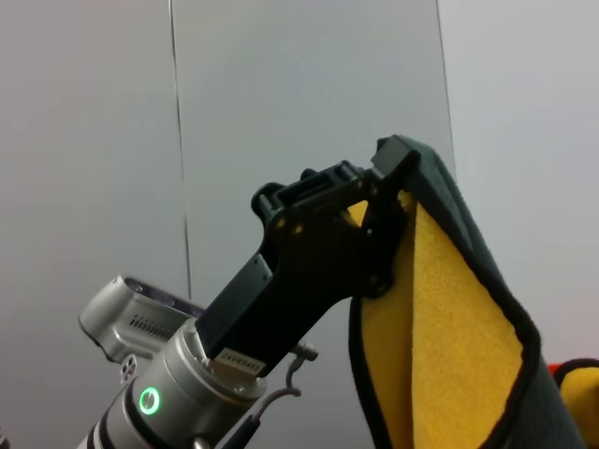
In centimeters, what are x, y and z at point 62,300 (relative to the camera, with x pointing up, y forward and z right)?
(-7.8, 59.7, -25.4)

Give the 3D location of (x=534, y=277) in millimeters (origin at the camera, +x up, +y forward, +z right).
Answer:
(-60, 662, 265)

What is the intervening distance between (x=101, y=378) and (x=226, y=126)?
308 millimetres

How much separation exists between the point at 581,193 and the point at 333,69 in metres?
0.319

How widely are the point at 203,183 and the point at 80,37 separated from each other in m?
0.199

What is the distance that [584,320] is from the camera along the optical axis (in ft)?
1.979

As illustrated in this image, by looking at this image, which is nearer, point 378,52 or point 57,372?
point 57,372

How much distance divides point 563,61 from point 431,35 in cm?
21.0

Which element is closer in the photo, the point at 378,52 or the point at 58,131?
the point at 58,131

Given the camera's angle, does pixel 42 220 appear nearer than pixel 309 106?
Yes

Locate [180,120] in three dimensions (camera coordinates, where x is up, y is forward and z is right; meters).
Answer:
(0.119, 0.640, -0.141)

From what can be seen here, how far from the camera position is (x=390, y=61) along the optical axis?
0.733 m

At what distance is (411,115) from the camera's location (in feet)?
2.429

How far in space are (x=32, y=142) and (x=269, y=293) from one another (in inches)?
18.02

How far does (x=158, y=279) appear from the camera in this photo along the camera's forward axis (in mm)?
629

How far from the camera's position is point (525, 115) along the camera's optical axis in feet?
2.107

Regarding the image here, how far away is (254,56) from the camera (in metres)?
0.672

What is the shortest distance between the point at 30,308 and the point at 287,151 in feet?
1.076

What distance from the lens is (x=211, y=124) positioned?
25.68 inches

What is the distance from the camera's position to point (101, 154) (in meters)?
0.613

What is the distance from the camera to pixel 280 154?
2.226ft
